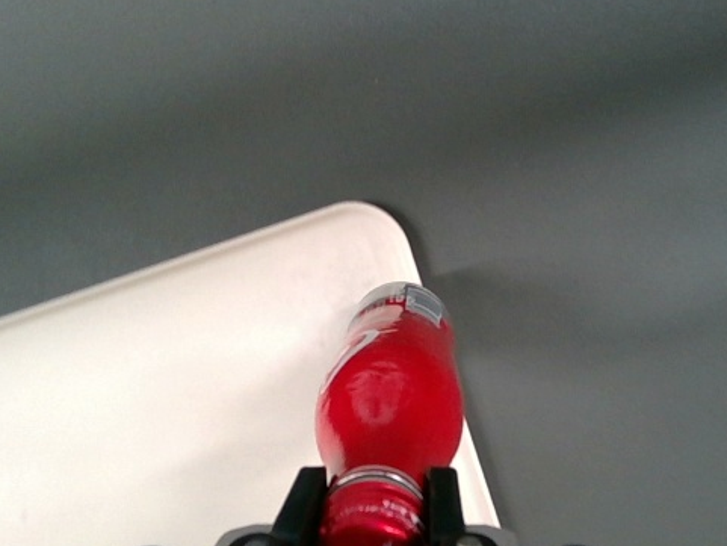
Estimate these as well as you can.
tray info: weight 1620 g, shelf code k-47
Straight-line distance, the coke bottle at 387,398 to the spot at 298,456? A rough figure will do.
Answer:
22 centimetres.
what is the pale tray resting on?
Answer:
it's resting on a plain grey surface.
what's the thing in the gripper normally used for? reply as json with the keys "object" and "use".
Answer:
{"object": "bottle", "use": "holding a drink"}
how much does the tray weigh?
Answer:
1620 g
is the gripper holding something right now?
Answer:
yes, it's got something between its fingers.
